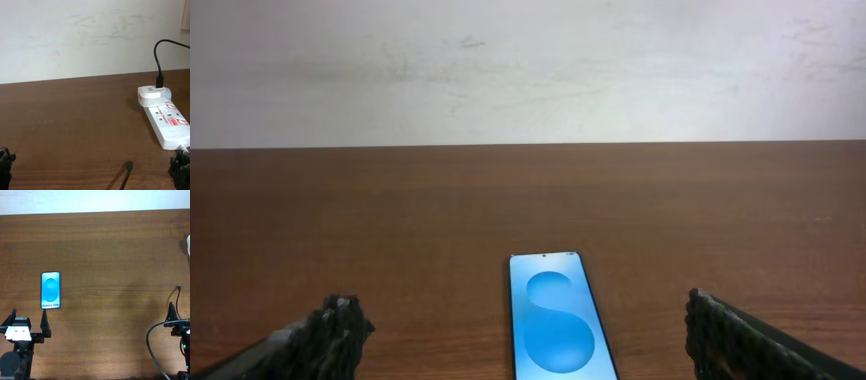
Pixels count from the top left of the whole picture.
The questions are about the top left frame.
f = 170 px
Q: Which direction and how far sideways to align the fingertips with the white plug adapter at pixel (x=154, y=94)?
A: right 5.2 inches
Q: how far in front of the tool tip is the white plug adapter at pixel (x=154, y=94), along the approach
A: 10.7 inches
